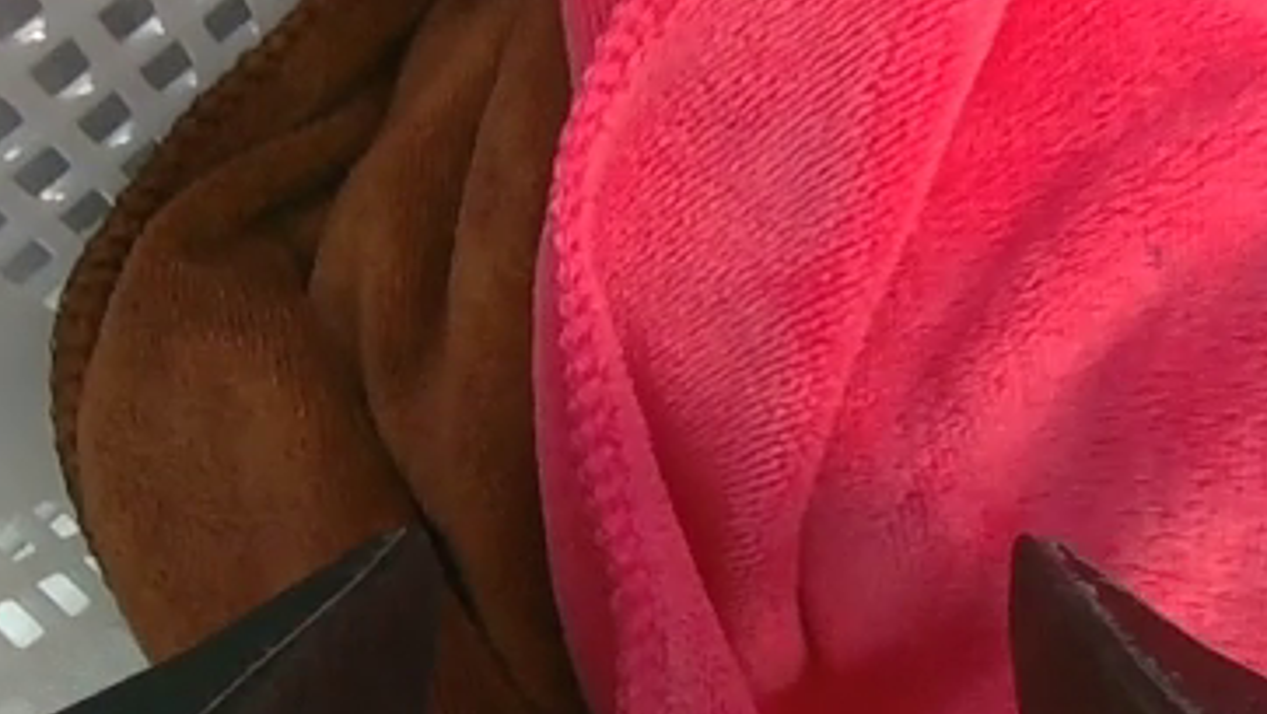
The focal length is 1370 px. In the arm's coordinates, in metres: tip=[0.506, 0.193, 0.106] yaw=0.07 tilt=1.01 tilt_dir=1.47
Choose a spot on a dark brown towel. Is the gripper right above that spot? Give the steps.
Dark brown towel: at (292, 334)
Going straight down, the gripper lands at: (704, 567)
Gap right in the image ~ -0.048 m
Gap up in the image ~ 0.029 m
Image right, in the arm's axes = (cos(yaw), sin(yaw)) = (cos(0.07), sin(0.07)) = (0.998, 0.070)
Image up, in the arm's axes = (-sin(yaw), cos(yaw)) = (-0.070, 0.998)
Move = gap right * image right + gap up * image up = -0.048 * (0.998, 0.070) + 0.029 * (-0.070, 0.998) = (-0.050, 0.026) m
New position = tip + move = (0.506, 0.193) + (-0.050, 0.026) = (0.456, 0.219) m
Distance to move = sqrt((-0.050)**2 + 0.026**2) = 0.056 m
Lined up (within 0.02 m)? 0.056 >= 0.02, so no
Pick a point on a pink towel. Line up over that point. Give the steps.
Pink towel: at (1233, 264)
Going straight down, the gripper lands at: (704, 567)
Gap right in the image ~ 0.049 m
Gap up in the image ~ 0.033 m
Image right, in the arm's axes = (cos(yaw), sin(yaw)) = (cos(0.07), sin(0.07)) = (0.998, 0.070)
Image up, in the arm's axes = (-sin(yaw), cos(yaw)) = (-0.070, 0.998)
Move = gap right * image right + gap up * image up = 0.049 * (0.998, 0.070) + 0.033 * (-0.070, 0.998) = (0.047, 0.036) m
New position = tip + move = (0.506, 0.193) + (0.047, 0.036) = (0.553, 0.229) m
Distance to move = sqrt(0.047**2 + 0.036**2) = 0.059 m
Already lined up (within 0.02 m)? 0.059 >= 0.02, so no
